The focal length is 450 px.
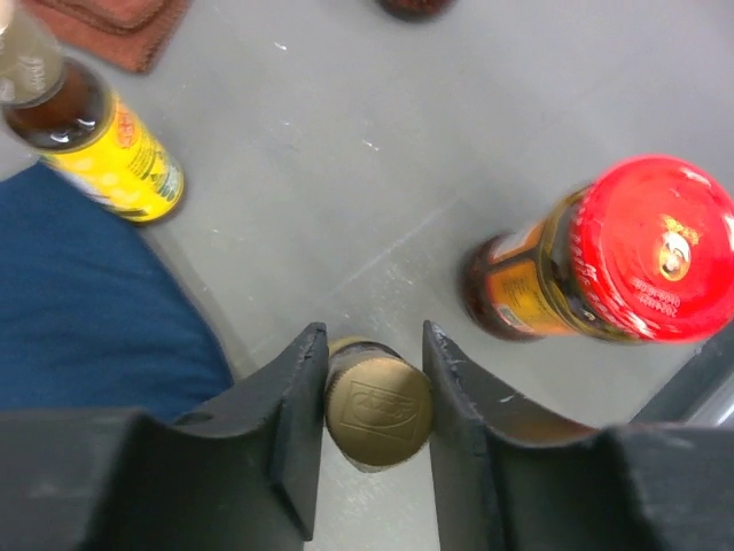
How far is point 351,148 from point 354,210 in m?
0.040

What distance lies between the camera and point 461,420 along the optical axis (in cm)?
7.4

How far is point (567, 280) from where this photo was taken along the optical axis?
0.162 metres

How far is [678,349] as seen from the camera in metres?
0.297

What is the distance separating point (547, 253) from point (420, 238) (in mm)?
116

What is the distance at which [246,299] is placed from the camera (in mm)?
261

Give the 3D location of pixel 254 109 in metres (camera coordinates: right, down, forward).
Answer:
(-0.074, -0.104, 0.278)

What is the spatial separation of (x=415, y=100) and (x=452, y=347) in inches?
8.72

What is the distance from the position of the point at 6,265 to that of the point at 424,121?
0.248m

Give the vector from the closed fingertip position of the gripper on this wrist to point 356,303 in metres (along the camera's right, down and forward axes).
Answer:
(-0.011, -0.003, 0.121)

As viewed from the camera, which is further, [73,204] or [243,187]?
[243,187]

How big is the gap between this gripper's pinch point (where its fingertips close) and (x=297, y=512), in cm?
6.7

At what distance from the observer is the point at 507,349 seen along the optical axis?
0.280 meters

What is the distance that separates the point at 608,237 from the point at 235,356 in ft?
0.654

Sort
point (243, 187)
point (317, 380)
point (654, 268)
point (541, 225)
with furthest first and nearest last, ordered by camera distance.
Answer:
1. point (243, 187)
2. point (541, 225)
3. point (654, 268)
4. point (317, 380)

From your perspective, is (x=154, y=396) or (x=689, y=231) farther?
(x=154, y=396)

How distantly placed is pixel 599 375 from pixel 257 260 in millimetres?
227

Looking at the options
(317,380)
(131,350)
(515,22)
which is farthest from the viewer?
(515,22)

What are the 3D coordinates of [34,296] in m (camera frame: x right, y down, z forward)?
(-0.168, 0.010, 0.220)

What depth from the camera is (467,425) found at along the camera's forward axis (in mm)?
70

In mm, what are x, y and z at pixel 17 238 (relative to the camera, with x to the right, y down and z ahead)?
(-180, -19, 224)

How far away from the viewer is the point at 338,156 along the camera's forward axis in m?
0.281

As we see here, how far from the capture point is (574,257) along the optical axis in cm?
15.3

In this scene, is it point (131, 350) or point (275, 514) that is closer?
point (275, 514)

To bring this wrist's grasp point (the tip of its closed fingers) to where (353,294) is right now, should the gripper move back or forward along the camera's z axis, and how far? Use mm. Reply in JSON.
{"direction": "forward", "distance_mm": 122}

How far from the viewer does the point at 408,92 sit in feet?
0.966

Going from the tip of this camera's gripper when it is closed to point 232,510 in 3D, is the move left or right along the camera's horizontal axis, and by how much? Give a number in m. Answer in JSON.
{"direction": "left", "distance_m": 0.020}
